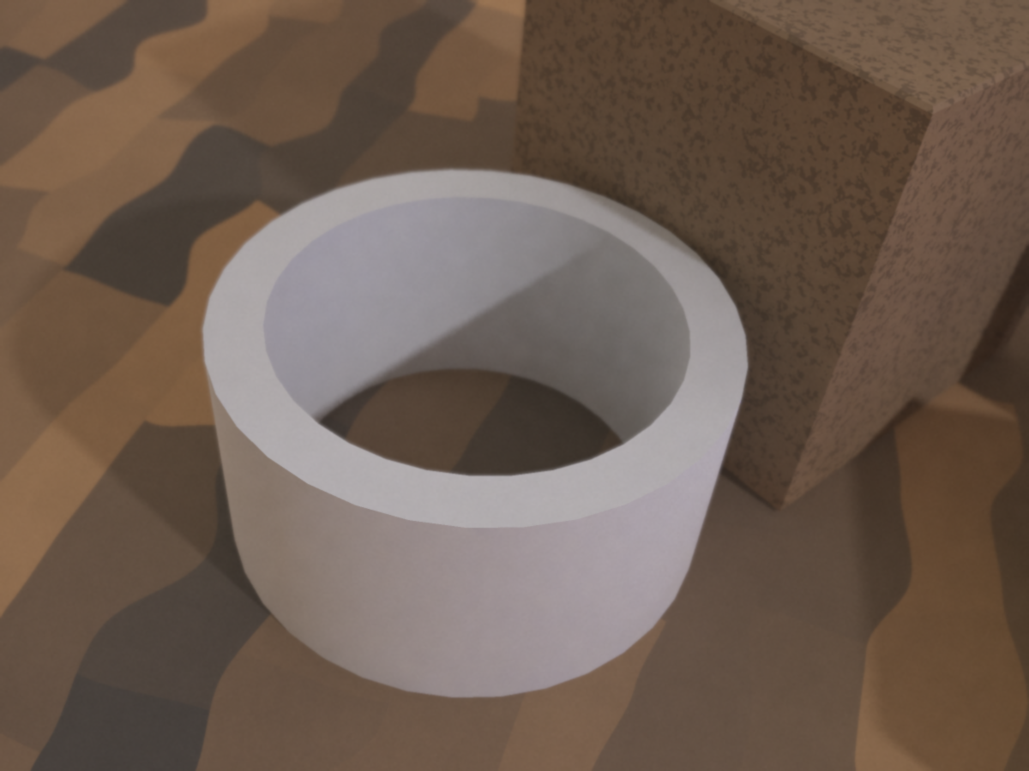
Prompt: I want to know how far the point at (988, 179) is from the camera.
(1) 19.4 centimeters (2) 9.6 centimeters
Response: 1

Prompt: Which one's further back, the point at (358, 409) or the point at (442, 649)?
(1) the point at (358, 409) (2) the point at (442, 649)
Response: 1

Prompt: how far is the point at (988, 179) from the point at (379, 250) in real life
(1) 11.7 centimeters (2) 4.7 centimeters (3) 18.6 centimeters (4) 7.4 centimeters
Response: 1

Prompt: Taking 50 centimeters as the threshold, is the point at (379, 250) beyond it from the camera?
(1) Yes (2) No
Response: 2

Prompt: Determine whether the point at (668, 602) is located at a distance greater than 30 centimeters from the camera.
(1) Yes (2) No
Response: 2

